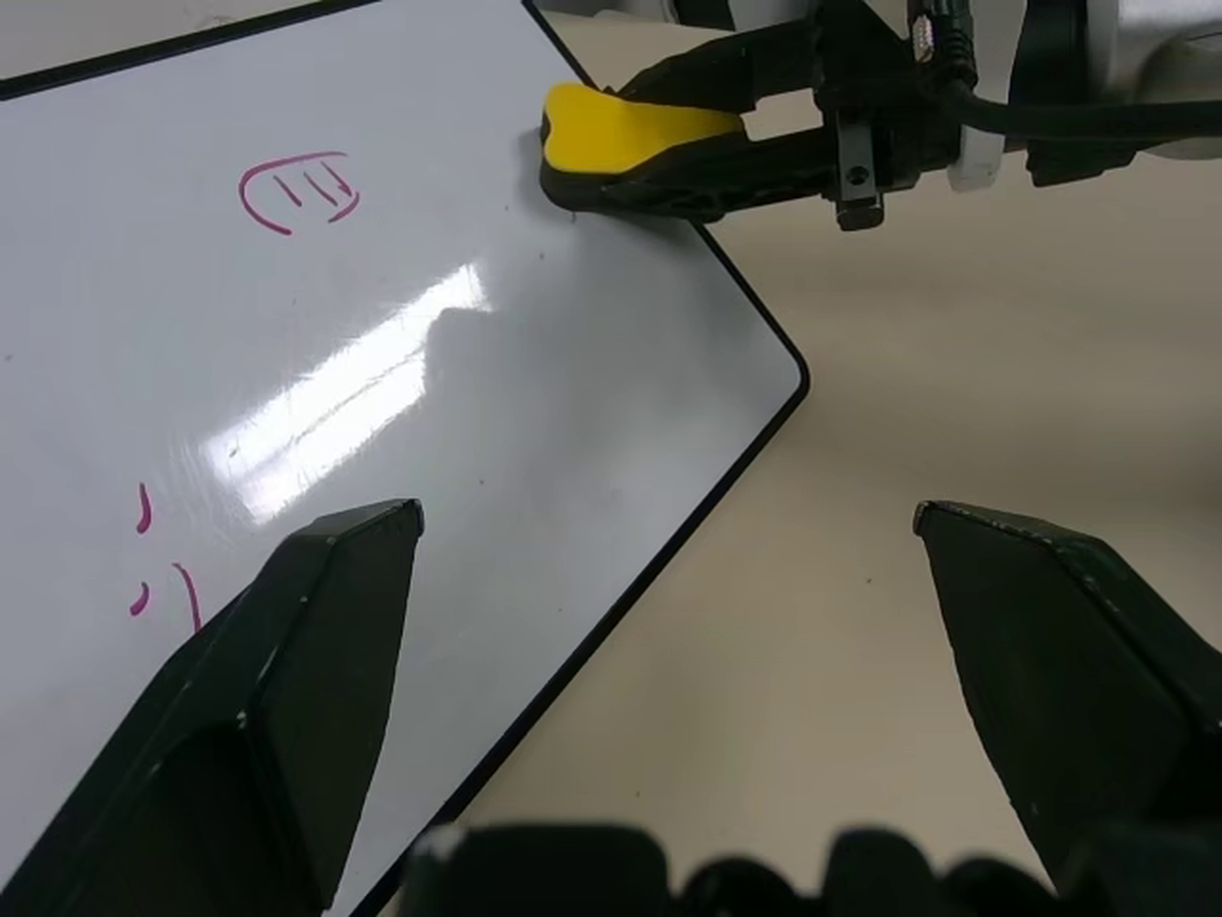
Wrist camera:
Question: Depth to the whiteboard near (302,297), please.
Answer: 20 cm, roughly.

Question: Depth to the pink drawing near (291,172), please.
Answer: 21 cm, roughly.

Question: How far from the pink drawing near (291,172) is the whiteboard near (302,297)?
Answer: Somewhere around 4 cm.

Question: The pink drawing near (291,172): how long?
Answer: About 3 cm.

